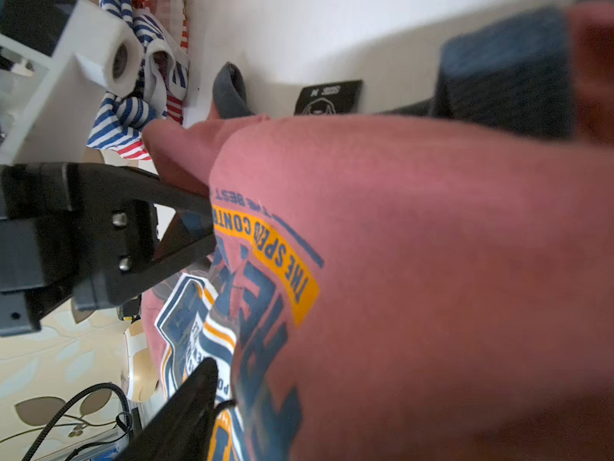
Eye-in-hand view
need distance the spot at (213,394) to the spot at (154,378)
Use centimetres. Roughly 35.8 cm
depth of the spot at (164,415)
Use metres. Roughly 0.067 m
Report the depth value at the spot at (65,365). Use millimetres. Roughly 604 mm
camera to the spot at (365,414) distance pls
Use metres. Roughly 0.062 m
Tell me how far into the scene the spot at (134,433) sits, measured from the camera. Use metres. Roughly 0.475 m
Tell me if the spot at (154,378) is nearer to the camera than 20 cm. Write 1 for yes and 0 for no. 0
